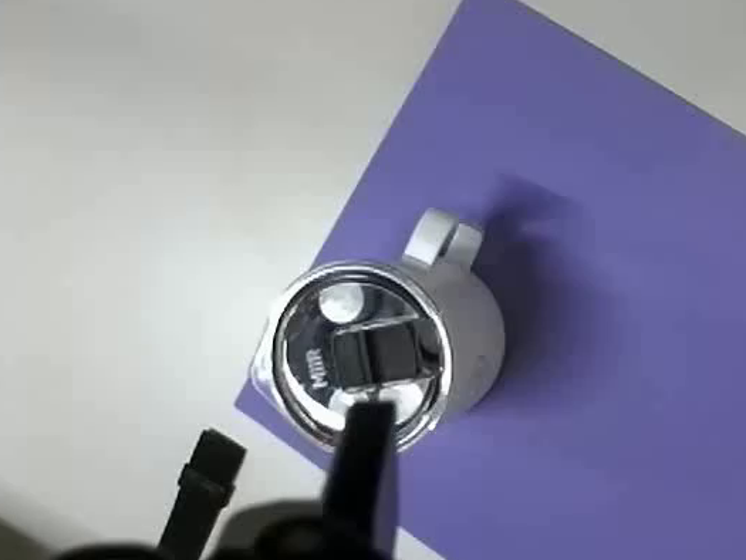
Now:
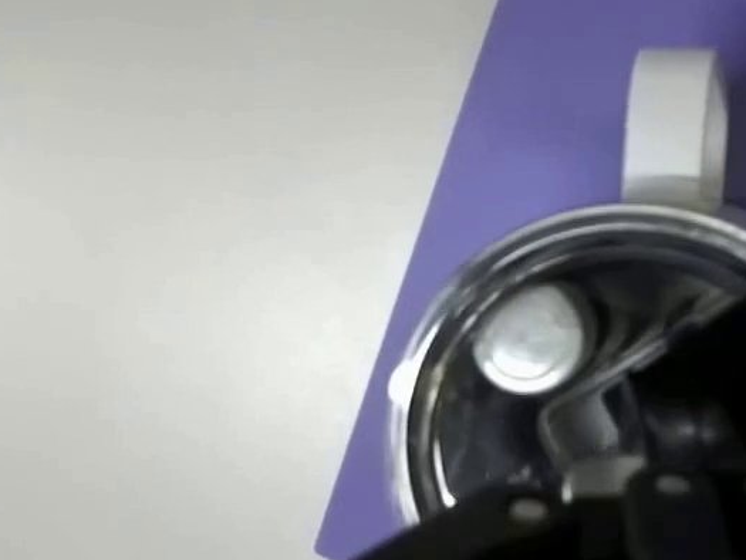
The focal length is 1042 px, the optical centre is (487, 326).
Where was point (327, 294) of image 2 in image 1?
[275, 274]
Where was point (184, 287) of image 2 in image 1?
[199, 253]
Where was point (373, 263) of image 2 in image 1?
[302, 263]
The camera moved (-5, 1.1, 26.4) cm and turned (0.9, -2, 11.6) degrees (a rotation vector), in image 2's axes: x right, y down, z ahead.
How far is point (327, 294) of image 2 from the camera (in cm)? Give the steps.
Match in image 1: (275, 274)
Lens distortion: small
With the camera's turn undone = (275, 274) rotated by (-0.9, 2, -11.6) degrees = (308, 330)
Disparity in y = 330 - 294 = 36 px
Pixels from centre = 330 - 326 = 4 px
Depth = (focal length · move down - pixels from centre · move ahead) / disparity = (1042 · 1.1 - 4 · 26.4) / 36 = (1146.2 - 105.6) / 36 = 1040.6 / 36 = 28.9 cm
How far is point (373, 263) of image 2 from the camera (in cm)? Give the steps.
Match in image 1: (302, 263)
Lens distortion: small
With the camera's turn undone = (302, 263) rotated by (-0.9, 2, -11.6) degrees = (332, 314)
Disparity in y = 314 - 263 = 51 px
Pixels from centre = 314 - 326 = -12 px
Depth = (focal length · move down - pixels from centre · move ahead) / disparity = (1042 · 1.1 - (-12) · 26.4) / 51 = (1146.2 - (-316.8)) / 51 = 1463 / 51 = 28.7 cm
